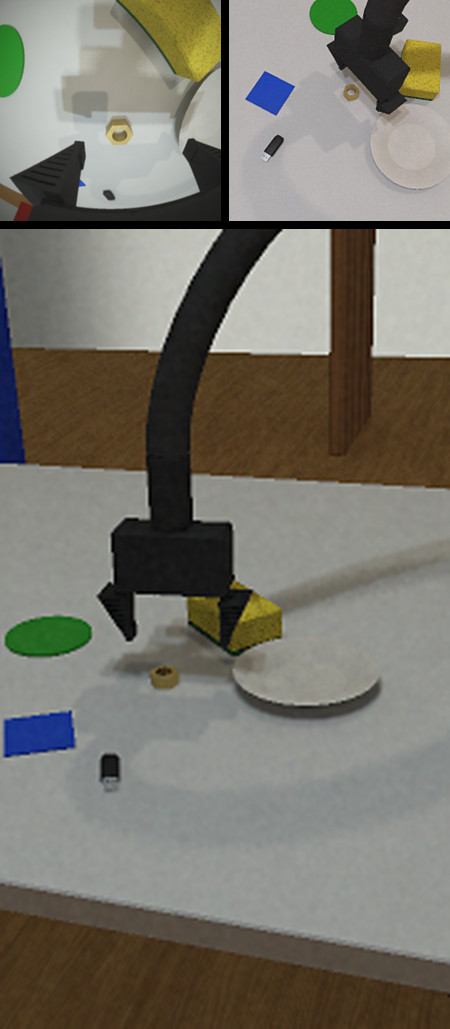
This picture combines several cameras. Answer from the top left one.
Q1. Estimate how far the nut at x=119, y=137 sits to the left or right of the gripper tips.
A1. 0.013 metres left.

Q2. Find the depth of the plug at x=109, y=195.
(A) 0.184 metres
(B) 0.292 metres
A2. (A)

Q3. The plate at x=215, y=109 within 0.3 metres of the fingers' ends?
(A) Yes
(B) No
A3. (A)

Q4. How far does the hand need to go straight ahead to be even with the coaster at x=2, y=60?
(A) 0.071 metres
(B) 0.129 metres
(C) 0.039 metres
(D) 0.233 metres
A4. (C)

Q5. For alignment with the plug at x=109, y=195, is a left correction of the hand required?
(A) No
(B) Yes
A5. (B)

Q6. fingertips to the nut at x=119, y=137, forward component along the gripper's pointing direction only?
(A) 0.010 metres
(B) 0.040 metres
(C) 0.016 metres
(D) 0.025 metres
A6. (B)

